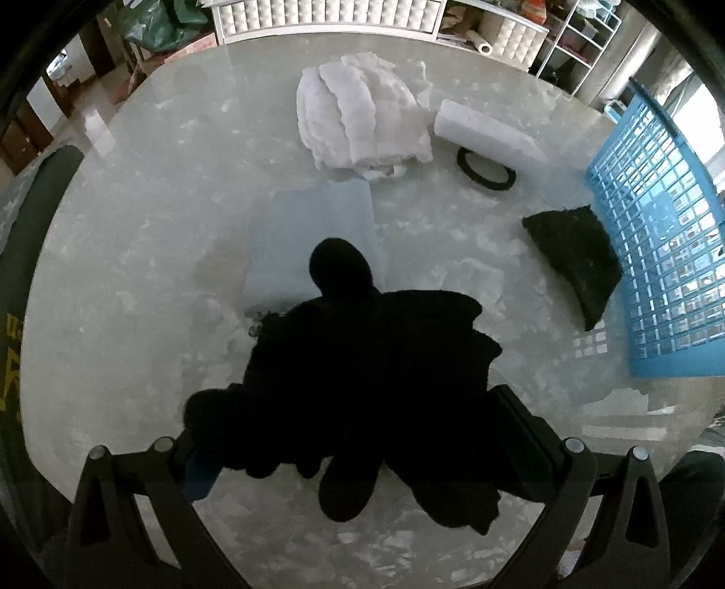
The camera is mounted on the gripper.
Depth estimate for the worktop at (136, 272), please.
5.3 inches.
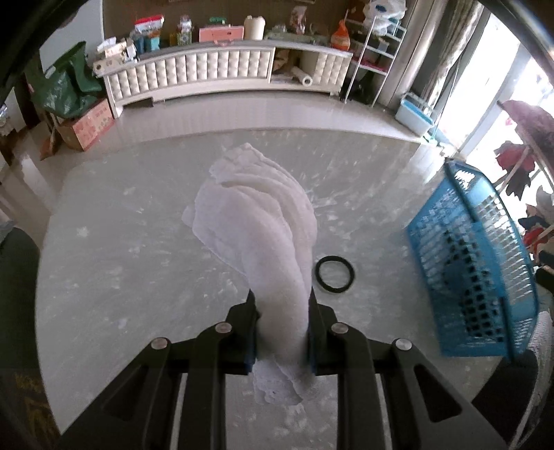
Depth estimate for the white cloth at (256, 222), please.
3.7 inches.
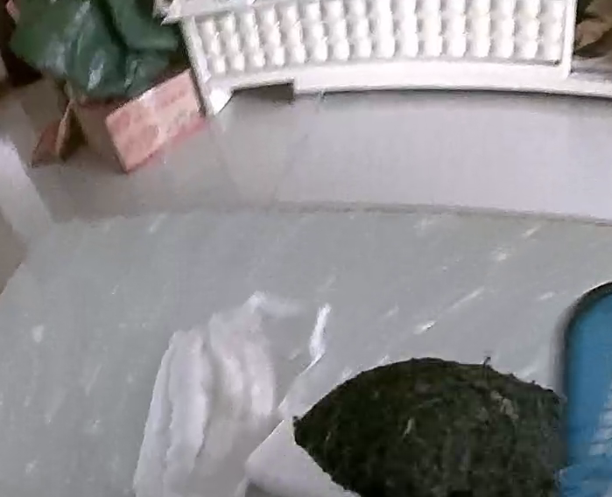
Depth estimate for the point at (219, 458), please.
11.7 inches.
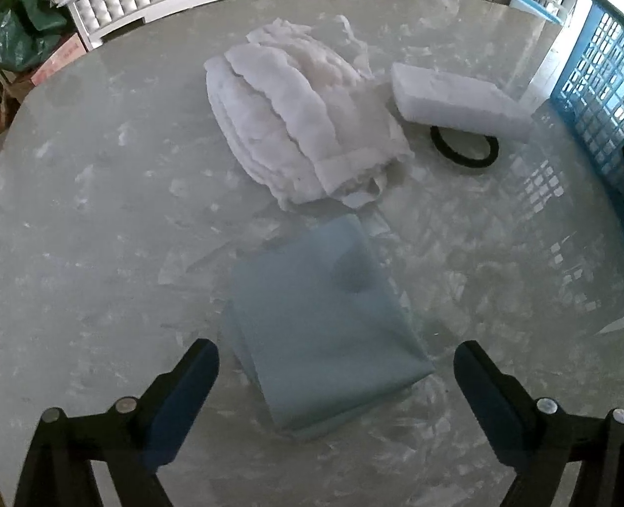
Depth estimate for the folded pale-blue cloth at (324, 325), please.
5.2 inches.
